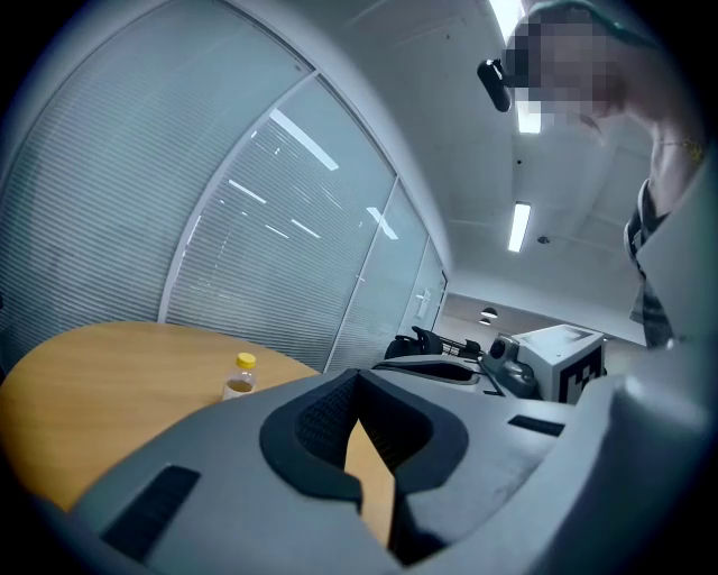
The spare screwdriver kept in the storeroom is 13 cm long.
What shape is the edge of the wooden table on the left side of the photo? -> The edge of the table is rounded.
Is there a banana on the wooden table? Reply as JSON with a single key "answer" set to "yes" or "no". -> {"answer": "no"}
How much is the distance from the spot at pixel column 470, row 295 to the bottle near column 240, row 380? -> 13.9 ft
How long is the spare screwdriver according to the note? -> 13 cm
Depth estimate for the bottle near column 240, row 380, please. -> 1.0 ft
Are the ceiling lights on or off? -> Switched on
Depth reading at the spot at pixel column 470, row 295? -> 11.4 ft
